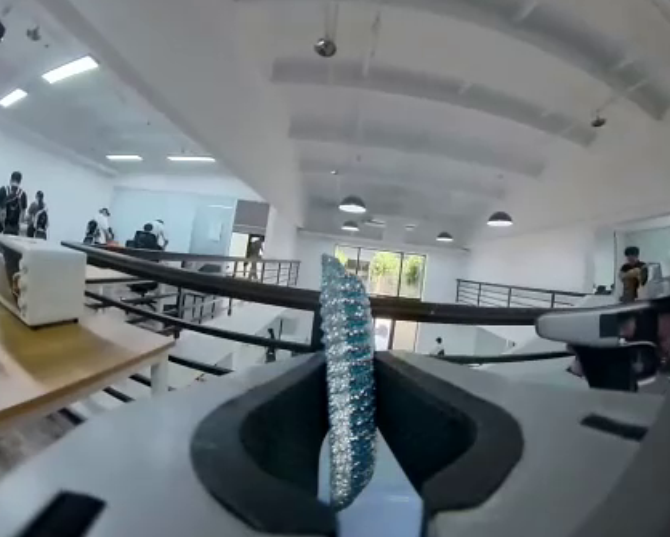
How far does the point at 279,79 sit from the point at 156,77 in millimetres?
2282

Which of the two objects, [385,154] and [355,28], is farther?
[385,154]

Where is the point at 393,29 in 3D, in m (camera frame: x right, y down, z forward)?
(0.651, -2.728, 1.943)

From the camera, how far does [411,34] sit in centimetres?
197.3

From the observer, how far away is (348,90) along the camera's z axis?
3.180 metres

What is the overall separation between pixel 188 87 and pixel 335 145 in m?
3.478

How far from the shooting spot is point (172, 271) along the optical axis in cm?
96.3

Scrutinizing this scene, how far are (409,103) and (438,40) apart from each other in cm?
128.4

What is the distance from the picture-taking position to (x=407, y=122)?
12.354 feet

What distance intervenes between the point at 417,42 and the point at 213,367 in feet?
12.049

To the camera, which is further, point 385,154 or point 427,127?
point 385,154

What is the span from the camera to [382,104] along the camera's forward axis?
3418mm

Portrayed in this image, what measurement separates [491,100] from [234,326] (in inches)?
210.42

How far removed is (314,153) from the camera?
501.7 cm

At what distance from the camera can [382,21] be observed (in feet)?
6.057

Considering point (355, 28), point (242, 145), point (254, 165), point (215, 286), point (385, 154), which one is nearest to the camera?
point (215, 286)

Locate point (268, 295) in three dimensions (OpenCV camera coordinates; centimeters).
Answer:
(-25.9, 10.9, 93.7)

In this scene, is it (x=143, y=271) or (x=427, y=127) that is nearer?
(x=143, y=271)

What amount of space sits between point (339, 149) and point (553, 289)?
18.191 ft

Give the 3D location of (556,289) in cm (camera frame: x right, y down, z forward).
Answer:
(460.0, 58.0, 397.1)

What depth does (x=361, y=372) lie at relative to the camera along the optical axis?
0.296 feet

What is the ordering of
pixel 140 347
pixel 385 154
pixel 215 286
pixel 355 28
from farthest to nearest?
pixel 385 154 → pixel 355 28 → pixel 215 286 → pixel 140 347

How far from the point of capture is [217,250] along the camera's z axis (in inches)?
210.03
